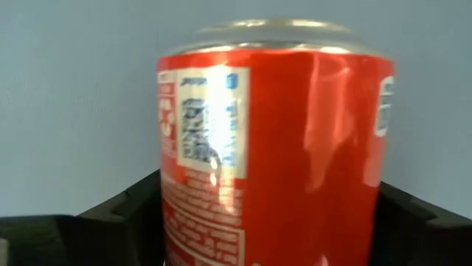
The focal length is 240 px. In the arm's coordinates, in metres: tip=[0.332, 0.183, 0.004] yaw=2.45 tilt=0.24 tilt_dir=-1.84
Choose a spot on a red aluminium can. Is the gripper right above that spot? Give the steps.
Red aluminium can: pixel (276, 92)
Where the gripper would land: (261, 175)
Gap right in the image ≈ 0.003 m
Gap up in the image ≈ 0.035 m
Image right, in the arm's axes = (cos(yaw), sin(yaw)) = (cos(2.45), sin(2.45)) = (-0.770, 0.638)
Image up, in the arm's axes = (-sin(yaw), cos(yaw)) = (-0.638, -0.770)
Move = gap right * image right + gap up * image up = 0.003 * (-0.770, 0.638) + 0.035 * (-0.638, -0.770) = (-0.025, -0.025) m
Target = tip + move = (0.332, 0.183) + (-0.025, -0.025) = (0.307, 0.158) m
Length of the move = sqrt((-0.025)^2 + (-0.025)^2) = 0.035 m
Lined up (within 0.02 m)? 0.035 >= 0.02, so no
